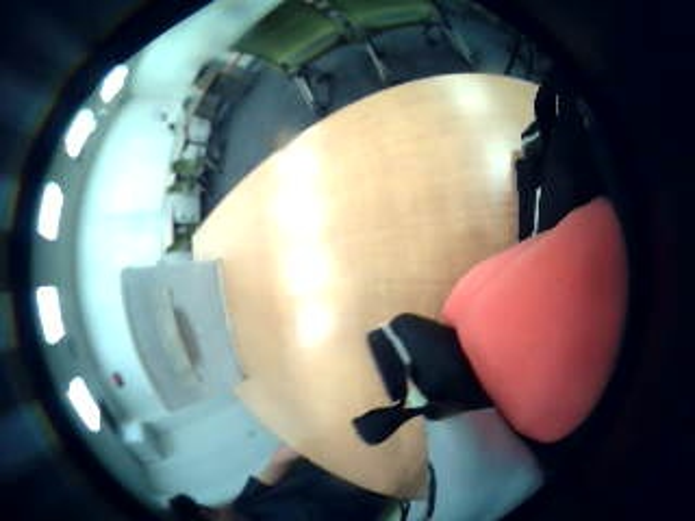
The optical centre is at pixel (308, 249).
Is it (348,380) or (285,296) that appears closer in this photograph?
(348,380)

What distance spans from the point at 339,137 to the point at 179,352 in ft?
1.041

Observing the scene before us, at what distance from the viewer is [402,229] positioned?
0.277 ft

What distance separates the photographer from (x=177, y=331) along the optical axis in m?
0.181

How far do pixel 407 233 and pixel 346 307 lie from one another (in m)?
0.062

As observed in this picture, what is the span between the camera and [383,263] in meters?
0.093

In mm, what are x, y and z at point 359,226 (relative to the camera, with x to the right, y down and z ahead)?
(31, -14, 102)

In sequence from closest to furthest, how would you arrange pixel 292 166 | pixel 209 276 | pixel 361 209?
pixel 361 209, pixel 292 166, pixel 209 276

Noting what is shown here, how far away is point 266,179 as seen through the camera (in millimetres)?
163

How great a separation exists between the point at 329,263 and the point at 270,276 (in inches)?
2.94

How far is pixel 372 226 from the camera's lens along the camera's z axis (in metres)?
0.096

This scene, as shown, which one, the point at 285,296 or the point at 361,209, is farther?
the point at 285,296

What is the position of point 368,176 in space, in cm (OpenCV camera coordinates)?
(3.6, -4.5, 9.5)

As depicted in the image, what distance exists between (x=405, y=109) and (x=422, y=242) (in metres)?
0.081

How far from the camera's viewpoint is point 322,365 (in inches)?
5.05

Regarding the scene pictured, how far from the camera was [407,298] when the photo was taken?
0.275 feet

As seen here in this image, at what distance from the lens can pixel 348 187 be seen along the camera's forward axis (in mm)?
105

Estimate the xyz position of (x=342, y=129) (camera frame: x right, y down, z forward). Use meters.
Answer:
(0.023, -0.086, 0.103)

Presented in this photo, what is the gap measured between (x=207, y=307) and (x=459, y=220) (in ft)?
0.975

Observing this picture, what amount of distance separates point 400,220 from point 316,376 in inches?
5.97

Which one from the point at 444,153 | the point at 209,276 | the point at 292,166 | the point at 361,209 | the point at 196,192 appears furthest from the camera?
the point at 196,192

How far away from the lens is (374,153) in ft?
0.296

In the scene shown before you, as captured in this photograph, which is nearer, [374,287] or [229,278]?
[374,287]
